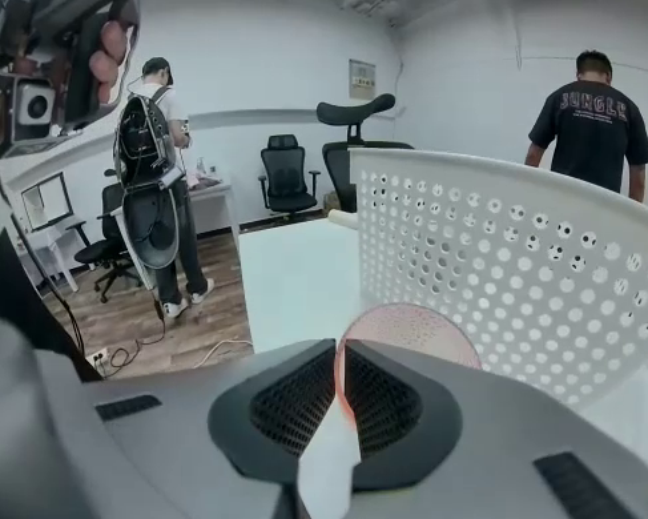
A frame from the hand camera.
**Question:** How far does the camera sit from the white table at (300, 278)? No need to be exact. Tell me briefly.
**Answer:** It's roughly 0.4 meters from the lens.

**Question:** which one closer to camera, the point at (200, 222) or the point at (358, 294)? Tell me briefly.
**Answer:** The point at (358, 294), I think.

**Question:** Tell me whether the point at (316, 97) is closer to the camera than the point at (193, 316).
**Answer:** no

**Question:** Tell me the distance between the camera and the point at (258, 165). No need to be exact. Tell me briefly.
**Answer:** Maybe 2.3 meters.

**Question:** Distance of the point at (313, 173) from camera < 0.9 meters?
**Answer:** no

**Question:** Range to the point at (449, 96)? No need to be exact. Tell me briefly.
**Answer:** Its depth is about 1.8 meters.

**Question:** how far away is the white table at (300, 278) from the point at (313, 173)
No need to be exact. Tell me briefly.
**Answer:** I get 2.0 meters.

